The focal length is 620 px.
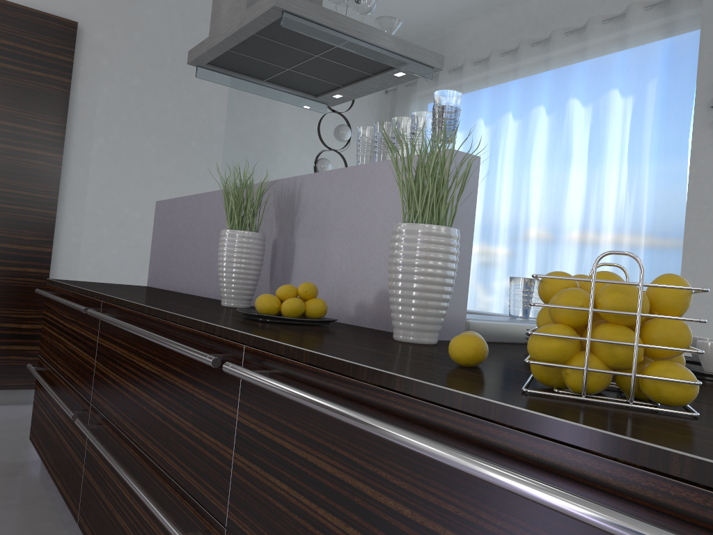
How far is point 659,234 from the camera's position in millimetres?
4033

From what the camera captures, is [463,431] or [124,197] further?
[124,197]

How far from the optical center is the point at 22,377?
3.91 metres

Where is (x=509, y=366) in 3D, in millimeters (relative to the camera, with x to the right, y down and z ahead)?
(251, 162, 1015)

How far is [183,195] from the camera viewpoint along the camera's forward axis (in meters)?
4.54

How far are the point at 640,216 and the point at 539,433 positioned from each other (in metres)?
4.04

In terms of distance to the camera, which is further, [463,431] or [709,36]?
[709,36]

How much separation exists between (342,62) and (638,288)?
8.43 feet

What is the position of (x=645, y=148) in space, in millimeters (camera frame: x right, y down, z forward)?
(1977, -816, 4219)

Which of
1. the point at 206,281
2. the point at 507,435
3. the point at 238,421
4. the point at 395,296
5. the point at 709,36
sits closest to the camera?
the point at 507,435

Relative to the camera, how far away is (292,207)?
2.02 m

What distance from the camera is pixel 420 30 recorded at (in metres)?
6.04

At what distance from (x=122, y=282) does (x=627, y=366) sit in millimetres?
4092

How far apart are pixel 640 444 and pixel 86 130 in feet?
14.1

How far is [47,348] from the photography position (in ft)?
9.05

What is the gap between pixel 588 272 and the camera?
14.7 feet

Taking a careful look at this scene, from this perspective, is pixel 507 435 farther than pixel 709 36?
No

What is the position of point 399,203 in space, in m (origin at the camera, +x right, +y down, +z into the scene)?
(0.11, -0.16, 1.57)

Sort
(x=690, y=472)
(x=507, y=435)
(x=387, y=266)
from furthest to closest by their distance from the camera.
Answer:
(x=387, y=266) → (x=507, y=435) → (x=690, y=472)

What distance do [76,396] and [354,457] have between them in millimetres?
1706

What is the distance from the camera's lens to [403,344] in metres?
1.23

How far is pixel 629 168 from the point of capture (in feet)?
13.9

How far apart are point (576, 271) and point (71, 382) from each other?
347cm
